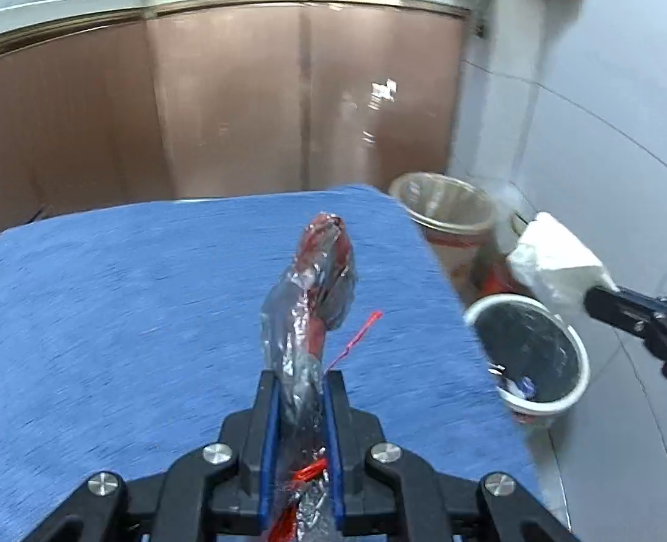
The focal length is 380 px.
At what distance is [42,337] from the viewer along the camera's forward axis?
0.875 feet

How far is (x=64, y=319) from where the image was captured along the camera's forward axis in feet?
0.940

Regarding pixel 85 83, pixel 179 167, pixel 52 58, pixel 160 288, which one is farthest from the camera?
pixel 179 167

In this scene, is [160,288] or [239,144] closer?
[160,288]

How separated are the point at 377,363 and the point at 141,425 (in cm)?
18.1

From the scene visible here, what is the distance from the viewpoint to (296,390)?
0.103 metres

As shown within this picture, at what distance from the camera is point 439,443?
0.744 ft

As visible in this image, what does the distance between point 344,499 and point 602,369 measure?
0.722m

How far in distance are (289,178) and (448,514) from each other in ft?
3.864

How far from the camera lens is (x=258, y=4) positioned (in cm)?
81.7

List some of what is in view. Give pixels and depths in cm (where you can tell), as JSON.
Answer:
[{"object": "blue cloth-covered table", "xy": [94, 312], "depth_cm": 29.7}, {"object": "white bin", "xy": [533, 355], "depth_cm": 65.6}, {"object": "crumpled clear plastic wrapper", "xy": [317, 294]}]

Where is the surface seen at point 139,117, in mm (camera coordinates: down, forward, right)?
(-433, 878, -528)

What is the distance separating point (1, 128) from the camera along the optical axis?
1.269 feet

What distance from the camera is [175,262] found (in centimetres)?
35.7

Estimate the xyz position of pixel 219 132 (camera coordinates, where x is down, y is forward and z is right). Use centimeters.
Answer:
(-43.1, 106.2, -34.6)

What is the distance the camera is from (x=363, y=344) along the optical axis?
0.292 meters

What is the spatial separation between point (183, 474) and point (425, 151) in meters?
1.173

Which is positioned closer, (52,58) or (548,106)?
(52,58)
